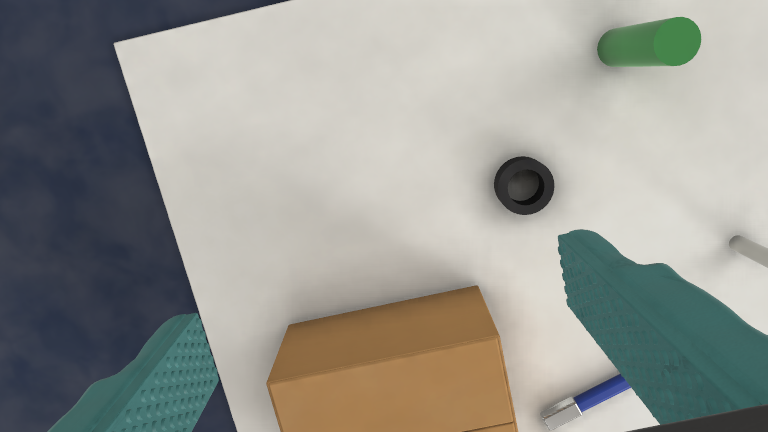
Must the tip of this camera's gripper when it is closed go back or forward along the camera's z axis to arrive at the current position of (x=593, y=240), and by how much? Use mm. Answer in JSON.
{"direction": "back", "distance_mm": 20}

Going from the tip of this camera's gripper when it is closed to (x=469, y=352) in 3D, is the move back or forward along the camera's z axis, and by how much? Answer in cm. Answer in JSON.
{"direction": "forward", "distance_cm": 18.5}

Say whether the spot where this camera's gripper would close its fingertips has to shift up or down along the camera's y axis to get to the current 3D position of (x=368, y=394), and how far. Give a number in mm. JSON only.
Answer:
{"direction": "down", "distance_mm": 84}

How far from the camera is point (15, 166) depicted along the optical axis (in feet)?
1.438

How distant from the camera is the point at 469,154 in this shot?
1.418 feet

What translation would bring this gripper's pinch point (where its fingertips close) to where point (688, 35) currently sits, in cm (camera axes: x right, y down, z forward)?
(16.7, -12.7, 14.3)

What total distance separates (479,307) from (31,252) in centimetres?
33.8

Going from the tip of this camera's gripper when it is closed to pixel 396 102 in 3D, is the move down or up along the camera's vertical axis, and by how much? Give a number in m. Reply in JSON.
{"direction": "up", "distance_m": 0.109}

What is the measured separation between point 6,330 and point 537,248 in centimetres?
41.7

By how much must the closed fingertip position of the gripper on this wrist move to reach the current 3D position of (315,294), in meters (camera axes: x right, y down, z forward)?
(-0.052, 0.031, 0.275)

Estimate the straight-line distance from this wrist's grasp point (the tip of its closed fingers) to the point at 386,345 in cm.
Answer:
21.3

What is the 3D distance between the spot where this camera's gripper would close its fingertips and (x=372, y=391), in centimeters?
20.8

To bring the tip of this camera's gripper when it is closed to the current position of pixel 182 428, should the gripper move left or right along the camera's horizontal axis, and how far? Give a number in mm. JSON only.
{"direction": "left", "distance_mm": 53}

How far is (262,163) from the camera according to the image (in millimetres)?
434

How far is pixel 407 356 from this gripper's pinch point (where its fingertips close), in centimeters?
19.6

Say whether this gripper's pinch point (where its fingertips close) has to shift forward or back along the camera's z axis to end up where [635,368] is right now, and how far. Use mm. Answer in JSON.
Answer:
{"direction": "back", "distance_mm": 54}

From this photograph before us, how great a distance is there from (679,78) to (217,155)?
13.09 inches

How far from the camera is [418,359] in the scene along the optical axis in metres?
0.370

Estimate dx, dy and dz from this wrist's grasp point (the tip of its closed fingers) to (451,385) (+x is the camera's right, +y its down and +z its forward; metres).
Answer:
(0.043, 0.077, 0.190)

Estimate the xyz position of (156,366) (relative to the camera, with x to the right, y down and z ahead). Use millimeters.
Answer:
(-57, 38, 150)
